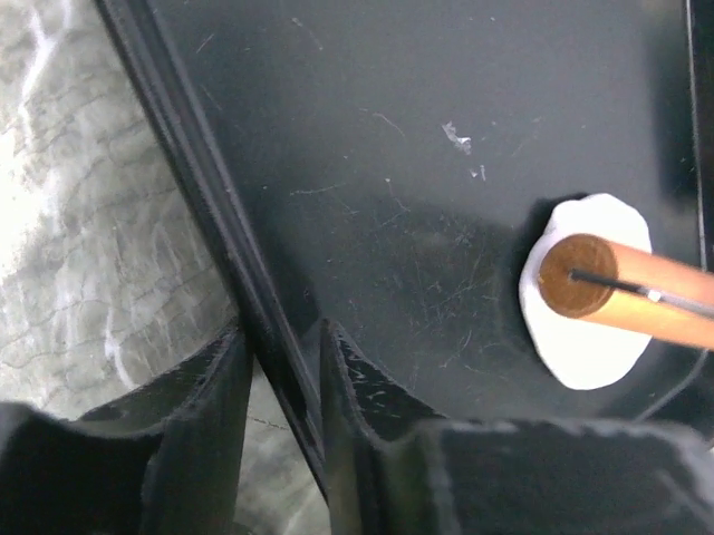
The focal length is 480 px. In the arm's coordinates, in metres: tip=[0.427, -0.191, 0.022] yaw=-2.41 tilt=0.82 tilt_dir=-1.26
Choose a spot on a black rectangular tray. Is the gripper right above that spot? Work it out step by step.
Black rectangular tray: at (394, 113)
Going straight down, the gripper lands at: (286, 326)
Offset right in the image ≈ 0.039 m
Offset up in the image ≈ 0.067 m
Image right, in the arm's axes = (cos(yaw), sin(yaw)) = (cos(-2.41), sin(-2.41)) = (-0.744, -0.668)
Image up, in the arm's axes = (-sin(yaw), cos(yaw)) = (0.668, -0.744)
Move = offset right × image right + offset up × image up = 0.039 × (-0.744, -0.668) + 0.067 × (0.668, -0.744) = (0.016, -0.076) m
Target = tip + move = (0.427, -0.191) + (0.016, -0.076) = (0.443, -0.267) m
Distance to move = √(0.016² + (-0.076)²) = 0.078 m
Lined up (within 0.02 m)? 0.078 ≥ 0.02, so no
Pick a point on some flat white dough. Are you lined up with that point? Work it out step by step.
Flat white dough: at (584, 357)
Going straight down, the gripper lands at: (286, 326)
Offset right in the image ≈ 0.137 m
Offset up in the image ≈ -0.028 m
Image right, in the arm's axes = (cos(yaw), sin(yaw)) = (cos(-2.41), sin(-2.41)) = (-0.744, -0.668)
Image up, in the arm's axes = (-sin(yaw), cos(yaw)) = (0.668, -0.744)
Move = offset right × image right + offset up × image up = 0.137 × (-0.744, -0.668) + (-0.028) × (0.668, -0.744) = (-0.121, -0.071) m
Target = tip + move = (0.427, -0.191) + (-0.121, -0.071) = (0.306, -0.262) m
Distance to move = √((-0.121)² + (-0.071)²) = 0.140 m
Lined up (within 0.02 m)? 0.140 ≥ 0.02, so no
